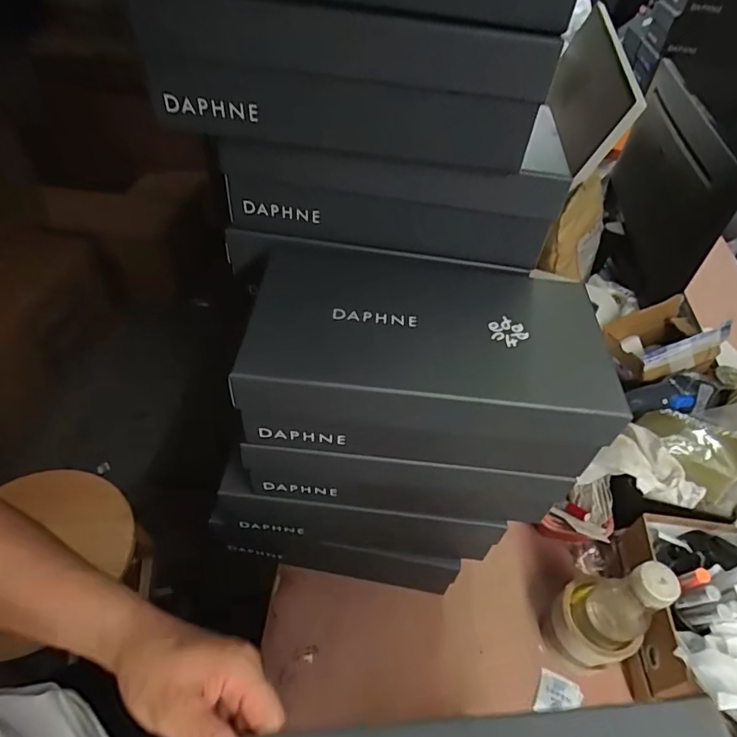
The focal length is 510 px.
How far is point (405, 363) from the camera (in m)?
0.416
